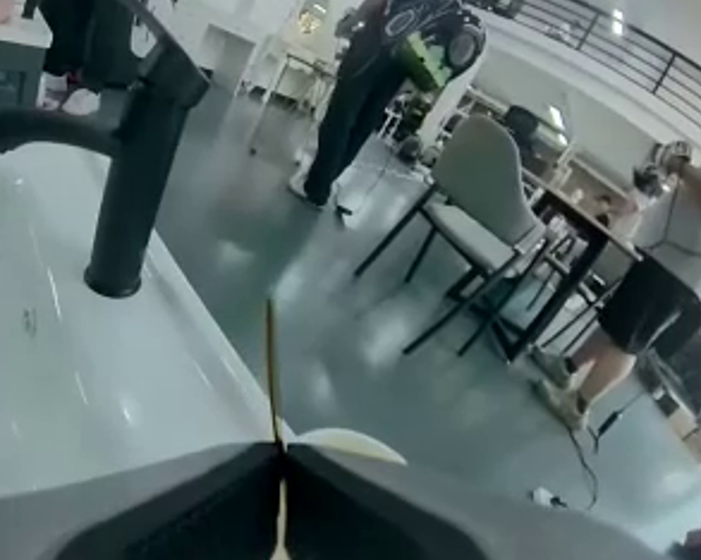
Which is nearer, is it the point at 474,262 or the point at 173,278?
the point at 173,278

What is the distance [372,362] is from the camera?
1.20m

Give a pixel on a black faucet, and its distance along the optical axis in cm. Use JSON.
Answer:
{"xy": [130, 140], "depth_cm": 18.0}

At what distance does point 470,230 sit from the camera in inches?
53.66

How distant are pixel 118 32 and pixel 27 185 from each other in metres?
2.20

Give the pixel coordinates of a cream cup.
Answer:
(357, 448)

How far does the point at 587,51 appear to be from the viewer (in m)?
4.41

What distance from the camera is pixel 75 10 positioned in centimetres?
139.2

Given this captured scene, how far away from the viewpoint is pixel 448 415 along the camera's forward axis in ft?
3.91

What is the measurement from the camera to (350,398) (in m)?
1.02

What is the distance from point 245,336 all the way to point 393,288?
0.89 m

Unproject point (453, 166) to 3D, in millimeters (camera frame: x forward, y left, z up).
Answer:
(1180, -352, 377)

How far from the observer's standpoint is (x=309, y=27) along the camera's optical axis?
3.81 metres

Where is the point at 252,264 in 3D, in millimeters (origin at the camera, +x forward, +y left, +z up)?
(1279, 357, 56)

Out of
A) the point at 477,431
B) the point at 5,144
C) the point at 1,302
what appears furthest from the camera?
the point at 477,431

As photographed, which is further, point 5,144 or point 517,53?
point 517,53

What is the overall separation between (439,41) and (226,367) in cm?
173.5

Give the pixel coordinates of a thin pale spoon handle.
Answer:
(271, 362)

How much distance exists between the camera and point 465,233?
1.32 meters

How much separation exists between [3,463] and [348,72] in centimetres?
191.2
